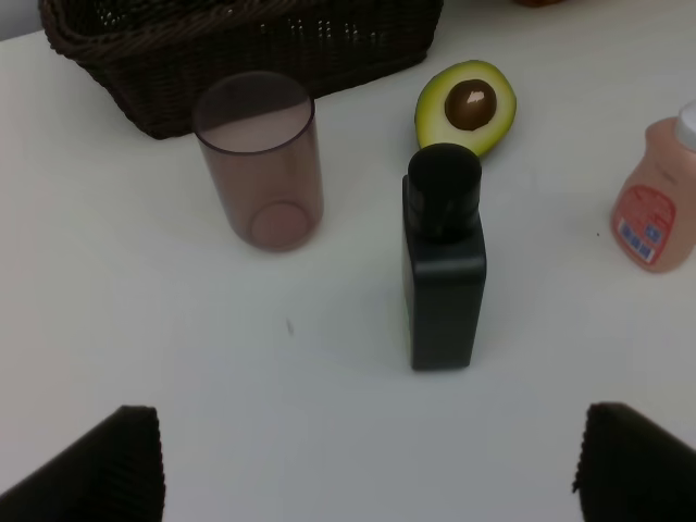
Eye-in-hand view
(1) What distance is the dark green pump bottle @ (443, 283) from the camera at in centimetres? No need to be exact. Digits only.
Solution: 30
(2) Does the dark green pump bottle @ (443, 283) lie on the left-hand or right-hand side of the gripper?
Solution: right
